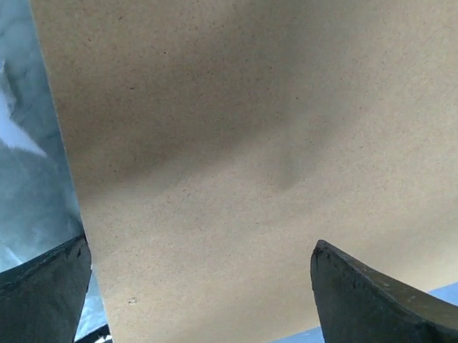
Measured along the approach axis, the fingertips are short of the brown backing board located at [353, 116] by 37mm.
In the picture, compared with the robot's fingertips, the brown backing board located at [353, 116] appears higher.
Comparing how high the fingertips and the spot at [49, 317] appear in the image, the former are higher.
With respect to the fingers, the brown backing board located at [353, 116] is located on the right.
